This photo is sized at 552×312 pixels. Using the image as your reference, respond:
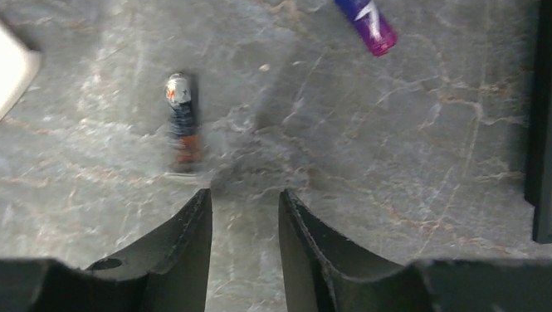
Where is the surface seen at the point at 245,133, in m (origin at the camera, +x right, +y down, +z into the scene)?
(-0.013, -0.009, 0.146)

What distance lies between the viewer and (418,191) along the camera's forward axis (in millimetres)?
159

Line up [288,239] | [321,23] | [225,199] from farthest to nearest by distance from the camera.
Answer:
1. [225,199]
2. [321,23]
3. [288,239]

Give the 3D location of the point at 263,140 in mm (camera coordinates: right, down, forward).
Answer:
(-5, -6, 147)

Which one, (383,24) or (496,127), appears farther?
(496,127)

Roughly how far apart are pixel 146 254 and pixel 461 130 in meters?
0.130

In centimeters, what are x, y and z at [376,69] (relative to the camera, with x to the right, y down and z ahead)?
(3.8, -3.3, 14.0)

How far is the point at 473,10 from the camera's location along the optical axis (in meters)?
0.134

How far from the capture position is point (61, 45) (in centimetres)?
12.9

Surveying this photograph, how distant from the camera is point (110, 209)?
154 millimetres

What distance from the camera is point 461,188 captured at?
16.0 centimetres

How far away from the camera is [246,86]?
0.456ft

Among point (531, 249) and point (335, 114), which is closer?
point (335, 114)

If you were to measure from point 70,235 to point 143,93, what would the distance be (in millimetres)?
77

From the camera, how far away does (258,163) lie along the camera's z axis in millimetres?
150

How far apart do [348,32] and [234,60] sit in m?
0.043

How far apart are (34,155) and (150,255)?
10.2cm

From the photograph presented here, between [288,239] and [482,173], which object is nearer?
[288,239]

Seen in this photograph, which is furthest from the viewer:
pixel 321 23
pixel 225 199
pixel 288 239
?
pixel 225 199

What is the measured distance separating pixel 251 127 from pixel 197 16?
47 millimetres

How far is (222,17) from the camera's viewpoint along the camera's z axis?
0.130 metres

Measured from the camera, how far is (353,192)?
0.157 meters

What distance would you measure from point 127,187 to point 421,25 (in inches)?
5.25
